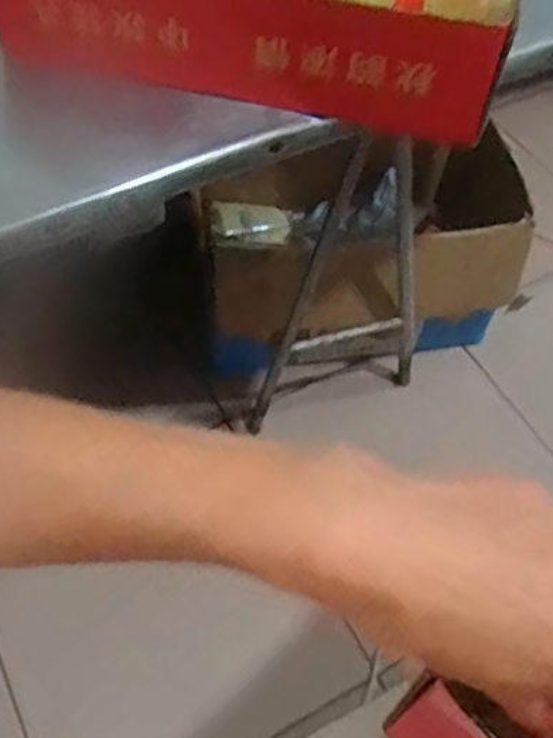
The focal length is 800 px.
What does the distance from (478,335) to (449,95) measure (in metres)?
0.815

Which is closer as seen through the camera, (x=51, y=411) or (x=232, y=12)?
(x=51, y=411)

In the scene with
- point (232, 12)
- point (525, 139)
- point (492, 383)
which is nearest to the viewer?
point (232, 12)

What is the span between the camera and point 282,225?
1381 millimetres

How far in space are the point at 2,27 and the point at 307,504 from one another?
549 mm

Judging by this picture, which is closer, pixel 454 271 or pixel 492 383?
pixel 454 271

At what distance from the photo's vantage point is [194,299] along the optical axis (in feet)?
3.300

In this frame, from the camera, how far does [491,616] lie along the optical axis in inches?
9.77

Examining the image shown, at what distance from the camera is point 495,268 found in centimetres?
113.6

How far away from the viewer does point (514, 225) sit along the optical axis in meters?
1.105

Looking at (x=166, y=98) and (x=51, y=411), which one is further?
(x=166, y=98)

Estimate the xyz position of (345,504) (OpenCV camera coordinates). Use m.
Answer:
(0.021, 0.041, 0.247)

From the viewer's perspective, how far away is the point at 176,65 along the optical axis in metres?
0.628

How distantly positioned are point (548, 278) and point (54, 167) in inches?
41.44

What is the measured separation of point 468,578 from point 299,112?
1.537 feet

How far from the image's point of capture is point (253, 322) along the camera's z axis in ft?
3.610

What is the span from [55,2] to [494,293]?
30.04 inches

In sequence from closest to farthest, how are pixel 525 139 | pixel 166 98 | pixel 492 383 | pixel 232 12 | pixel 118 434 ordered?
pixel 118 434, pixel 232 12, pixel 166 98, pixel 492 383, pixel 525 139

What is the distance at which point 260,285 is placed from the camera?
1123 mm

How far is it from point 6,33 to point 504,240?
0.727 metres

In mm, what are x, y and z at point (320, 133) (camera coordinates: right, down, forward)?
(35, -189, 636)

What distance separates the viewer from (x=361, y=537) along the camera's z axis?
24.4 centimetres

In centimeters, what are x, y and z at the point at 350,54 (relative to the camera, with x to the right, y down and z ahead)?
(5.3, -22.8, 57.1)
